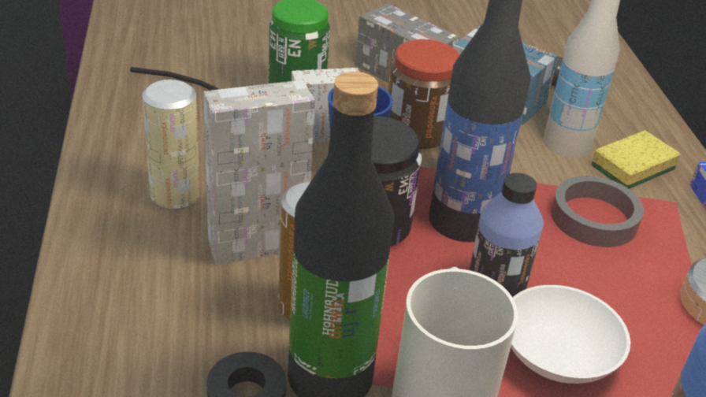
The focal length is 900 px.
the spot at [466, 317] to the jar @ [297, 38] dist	42.8 cm
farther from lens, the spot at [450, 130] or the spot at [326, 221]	the spot at [450, 130]
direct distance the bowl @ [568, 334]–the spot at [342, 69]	40.9 cm
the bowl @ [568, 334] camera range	85.8 cm
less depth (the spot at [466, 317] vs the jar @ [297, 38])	the spot at [466, 317]
